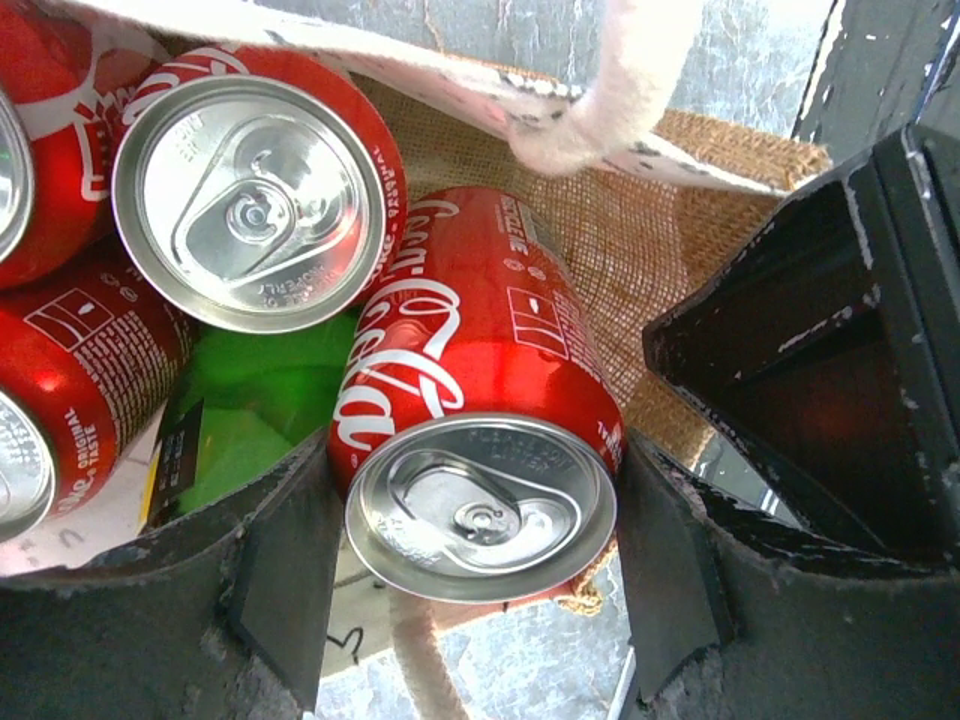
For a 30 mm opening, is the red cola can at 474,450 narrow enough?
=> nope
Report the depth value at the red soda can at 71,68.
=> ~121 mm
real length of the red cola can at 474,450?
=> ~105 mm
